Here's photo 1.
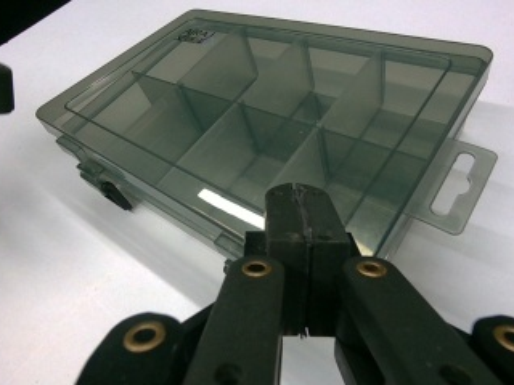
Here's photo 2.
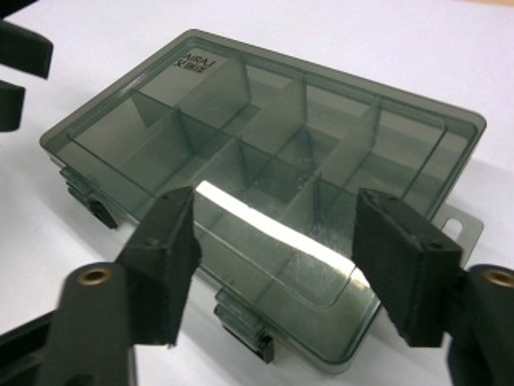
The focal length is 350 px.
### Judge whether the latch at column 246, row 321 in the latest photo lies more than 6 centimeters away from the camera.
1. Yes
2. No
1. Yes

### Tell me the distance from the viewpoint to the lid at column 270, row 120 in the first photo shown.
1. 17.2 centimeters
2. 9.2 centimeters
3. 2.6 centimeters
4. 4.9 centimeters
1. 17.2 centimeters

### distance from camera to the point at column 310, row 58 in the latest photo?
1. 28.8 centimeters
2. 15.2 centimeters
1. 28.8 centimeters

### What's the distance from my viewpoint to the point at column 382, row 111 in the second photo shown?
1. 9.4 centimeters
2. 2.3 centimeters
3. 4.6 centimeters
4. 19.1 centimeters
4. 19.1 centimeters

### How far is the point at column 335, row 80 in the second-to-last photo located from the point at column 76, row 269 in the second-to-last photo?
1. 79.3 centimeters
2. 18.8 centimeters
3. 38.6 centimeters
2. 18.8 centimeters

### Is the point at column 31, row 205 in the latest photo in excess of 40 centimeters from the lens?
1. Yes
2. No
2. No

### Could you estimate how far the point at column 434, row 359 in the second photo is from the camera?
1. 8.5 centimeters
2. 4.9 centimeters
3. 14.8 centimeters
3. 14.8 centimeters

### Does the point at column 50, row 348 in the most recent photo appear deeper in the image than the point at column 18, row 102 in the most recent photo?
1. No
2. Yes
1. No

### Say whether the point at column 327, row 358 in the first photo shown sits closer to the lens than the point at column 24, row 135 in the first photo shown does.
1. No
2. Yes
2. Yes

